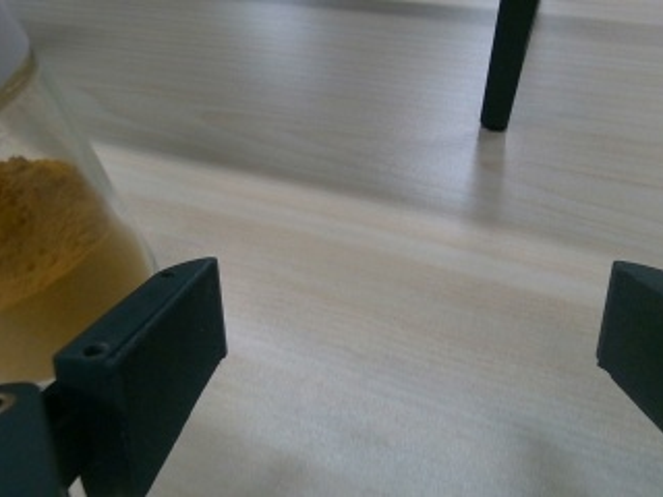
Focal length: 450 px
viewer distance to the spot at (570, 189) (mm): 210
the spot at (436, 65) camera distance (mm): 301
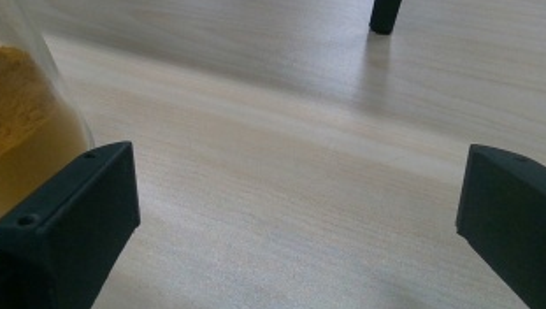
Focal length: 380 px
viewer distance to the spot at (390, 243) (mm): 161
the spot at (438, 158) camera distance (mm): 187
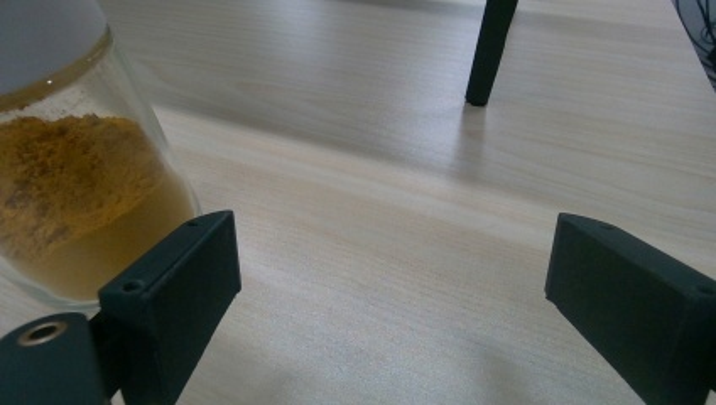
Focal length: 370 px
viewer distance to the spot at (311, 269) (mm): 170
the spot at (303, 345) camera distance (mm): 148
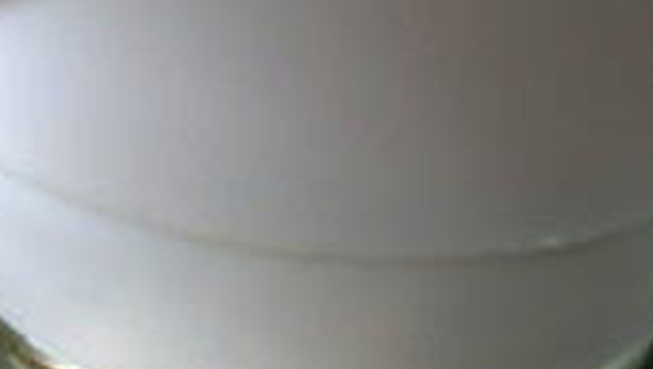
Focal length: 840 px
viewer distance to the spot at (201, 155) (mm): 42
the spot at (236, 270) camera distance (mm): 47
